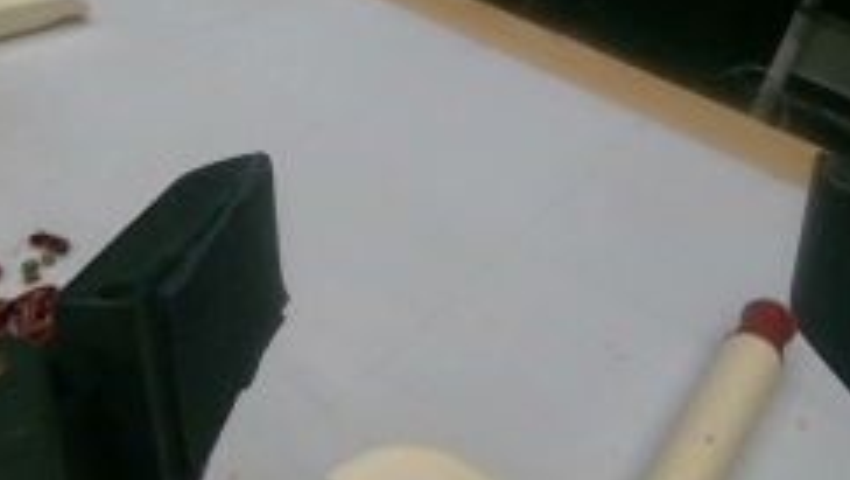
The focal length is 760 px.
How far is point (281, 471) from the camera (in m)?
0.232
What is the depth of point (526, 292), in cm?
31.6
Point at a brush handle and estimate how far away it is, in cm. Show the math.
Pixel: (694, 460)
Edge pixels: (678, 428), (733, 458)
Size in the image = sqrt((733 - 678)^2 + (458 - 428)^2) = 63 px
True size ≈ 2.0 cm
Distance from the camera = focal length * true size / size in the image = 760 * 2.0 / 63 = 24.1 cm
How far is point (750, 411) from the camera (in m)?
0.270
